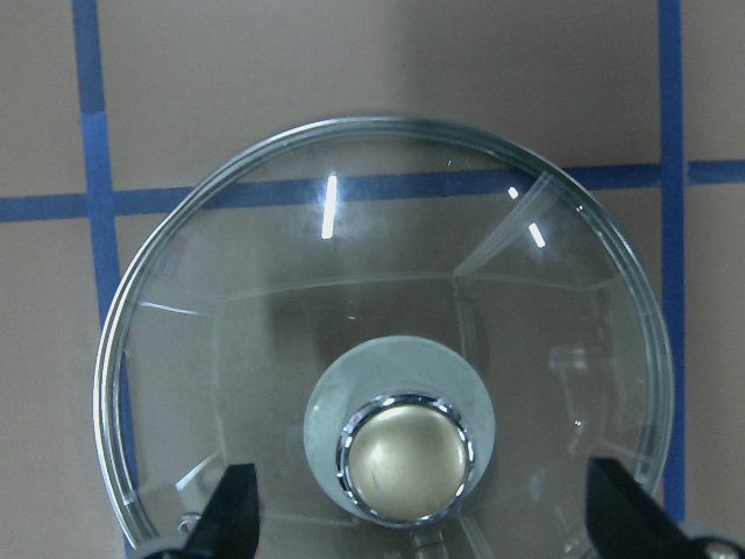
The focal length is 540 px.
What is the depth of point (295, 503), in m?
0.230
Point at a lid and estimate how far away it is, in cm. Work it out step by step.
Location: (389, 313)
Opposite edges: (101, 338), (666, 338)
Span in pixels = 666 − 101 = 565 px
Actual span ≈ 23.6 cm
Depth = focal length × actual span / span in pixels = 540 × 23.6 / 565 = 22.6 cm
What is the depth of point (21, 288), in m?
0.217
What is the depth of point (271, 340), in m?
0.223
